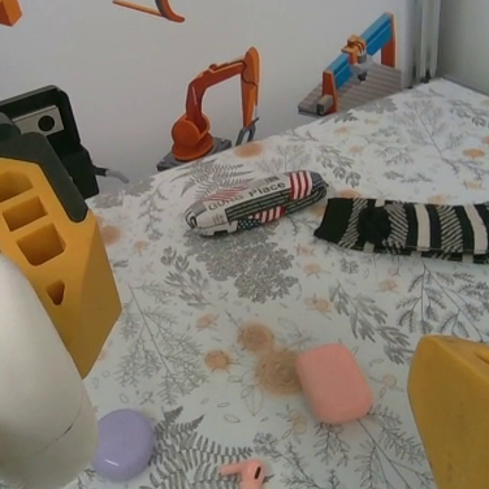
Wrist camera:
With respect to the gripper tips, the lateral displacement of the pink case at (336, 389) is 11.7 cm right.
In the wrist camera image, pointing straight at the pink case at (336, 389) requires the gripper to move down.
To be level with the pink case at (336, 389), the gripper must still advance 19.1 cm.
